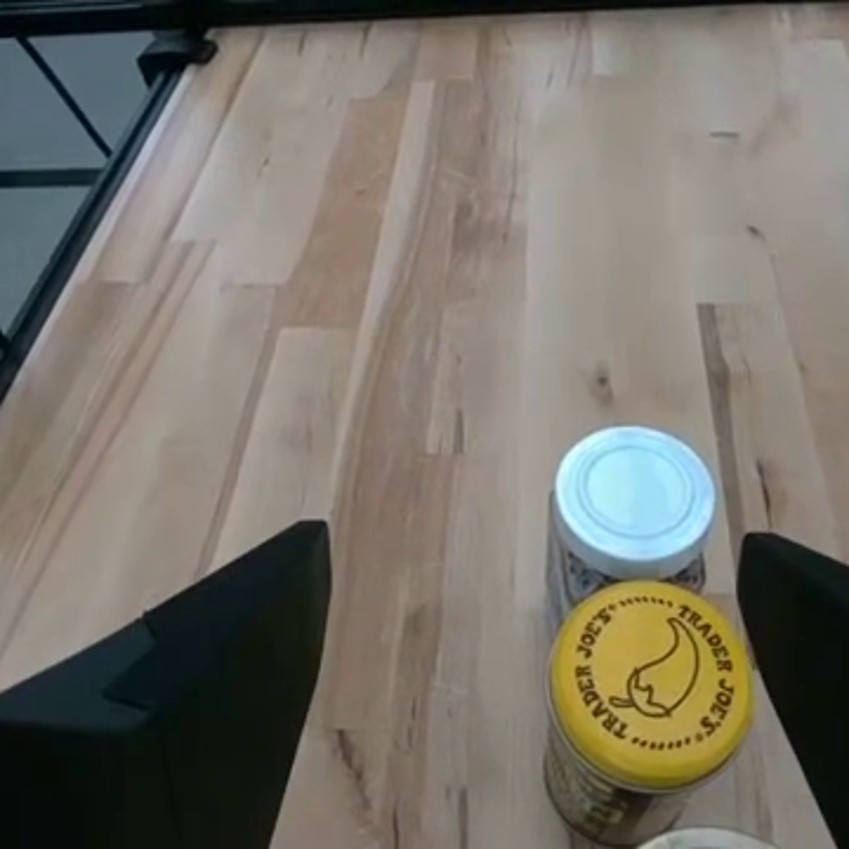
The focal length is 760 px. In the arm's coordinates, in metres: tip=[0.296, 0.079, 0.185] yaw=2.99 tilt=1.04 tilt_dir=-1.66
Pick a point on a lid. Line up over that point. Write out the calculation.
Lid: at (649, 675)
Spot straight below the gripper: (556, 836)
Error right in the picture ≈ 0.024 m
Error up in the picture ≈ 0.014 m
Picture right, in the arm's axes = (cos(yaw), sin(yaw)) = (cos(2.99), sin(2.99)) = (-0.989, 0.151)
Picture up, in the arm's axes = (-sin(yaw), cos(yaw)) = (-0.151, -0.989)
Move = error right × picture right + error up × picture up = 0.024 × (-0.989, 0.151) + 0.014 × (-0.151, -0.989) = (-0.026, -0.010) m
New position = tip + move = (0.296, 0.079) + (-0.026, -0.010) = (0.270, 0.069) m
Length of the move = √((-0.026)² + (-0.010)²) = 0.028 m
Lined up before moving (within 0.02 m)? 0.028 ≥ 0.02, so no
